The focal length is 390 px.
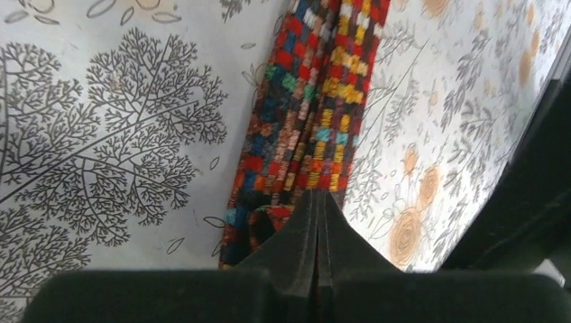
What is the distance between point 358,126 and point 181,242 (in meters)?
0.098

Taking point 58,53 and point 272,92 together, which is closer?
point 58,53

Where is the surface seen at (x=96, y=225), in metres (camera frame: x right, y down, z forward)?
(-0.058, 0.019, 0.126)

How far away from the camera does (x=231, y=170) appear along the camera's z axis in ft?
0.513

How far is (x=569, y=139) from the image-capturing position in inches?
3.43

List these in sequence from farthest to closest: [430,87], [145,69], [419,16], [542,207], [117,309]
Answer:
[430,87] → [419,16] → [145,69] → [542,207] → [117,309]

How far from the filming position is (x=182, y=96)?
0.137m

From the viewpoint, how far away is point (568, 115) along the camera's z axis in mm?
87

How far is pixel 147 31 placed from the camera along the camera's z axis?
0.412 ft

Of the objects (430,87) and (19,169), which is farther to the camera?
(430,87)

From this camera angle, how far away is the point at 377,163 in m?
0.225

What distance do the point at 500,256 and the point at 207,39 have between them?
11.9 cm

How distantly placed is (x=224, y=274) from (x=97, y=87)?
103 millimetres

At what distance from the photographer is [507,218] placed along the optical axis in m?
0.104

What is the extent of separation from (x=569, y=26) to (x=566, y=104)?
1.806ft

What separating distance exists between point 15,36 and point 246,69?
0.072m

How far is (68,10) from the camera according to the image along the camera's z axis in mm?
111

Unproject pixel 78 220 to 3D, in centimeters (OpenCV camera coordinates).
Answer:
(-6.1, 1.8, 12.3)

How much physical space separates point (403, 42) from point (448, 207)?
14.7 cm

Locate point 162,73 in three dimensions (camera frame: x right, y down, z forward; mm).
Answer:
(-40, -29, 131)

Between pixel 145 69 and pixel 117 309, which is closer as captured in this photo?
pixel 117 309

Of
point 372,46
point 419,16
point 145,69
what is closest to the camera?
point 145,69

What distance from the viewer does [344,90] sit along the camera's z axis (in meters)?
0.179
